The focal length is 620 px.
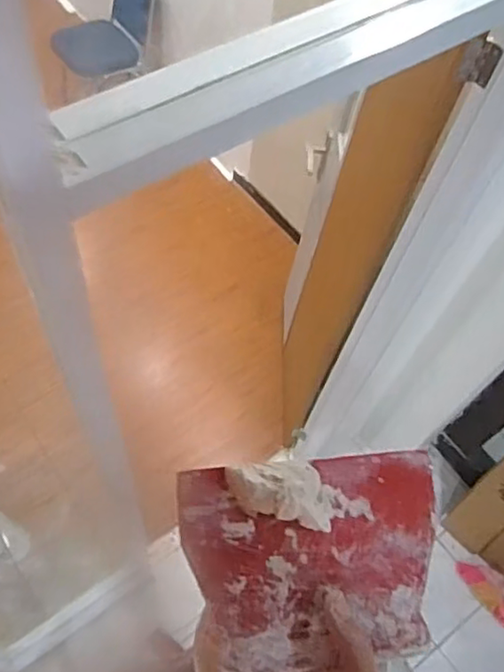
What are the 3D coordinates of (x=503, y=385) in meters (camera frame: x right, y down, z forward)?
(0.944, 0.190, 2.374)

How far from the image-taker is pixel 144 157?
1.935ft

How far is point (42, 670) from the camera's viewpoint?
2.03 metres

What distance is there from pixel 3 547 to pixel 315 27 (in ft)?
7.07

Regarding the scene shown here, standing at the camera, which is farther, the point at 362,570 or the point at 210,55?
the point at 210,55

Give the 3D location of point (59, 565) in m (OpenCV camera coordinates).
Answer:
(-0.720, 0.857, 2.237)

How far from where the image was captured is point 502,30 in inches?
40.83

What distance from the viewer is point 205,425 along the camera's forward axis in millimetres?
2785

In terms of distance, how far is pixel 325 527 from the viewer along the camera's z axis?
38.5 centimetres

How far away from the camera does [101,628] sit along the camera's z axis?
199.6 cm

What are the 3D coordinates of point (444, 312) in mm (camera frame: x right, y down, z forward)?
(566, -69, 1856)

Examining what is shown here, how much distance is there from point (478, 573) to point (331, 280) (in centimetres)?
128.4

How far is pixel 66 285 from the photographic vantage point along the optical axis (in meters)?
0.65

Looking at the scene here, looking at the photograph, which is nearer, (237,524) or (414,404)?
(237,524)

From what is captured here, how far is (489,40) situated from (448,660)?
7.173 ft

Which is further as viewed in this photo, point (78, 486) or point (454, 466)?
point (454, 466)

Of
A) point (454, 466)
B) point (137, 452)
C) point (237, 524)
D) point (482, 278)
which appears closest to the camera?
point (237, 524)

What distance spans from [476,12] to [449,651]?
7.606 ft

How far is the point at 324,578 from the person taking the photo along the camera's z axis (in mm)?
384

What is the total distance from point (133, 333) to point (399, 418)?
4.321 ft

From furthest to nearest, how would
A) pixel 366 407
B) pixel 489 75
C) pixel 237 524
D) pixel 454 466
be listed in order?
pixel 454 466 → pixel 366 407 → pixel 489 75 → pixel 237 524

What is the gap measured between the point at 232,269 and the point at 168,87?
230.0 centimetres

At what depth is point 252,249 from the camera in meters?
2.92
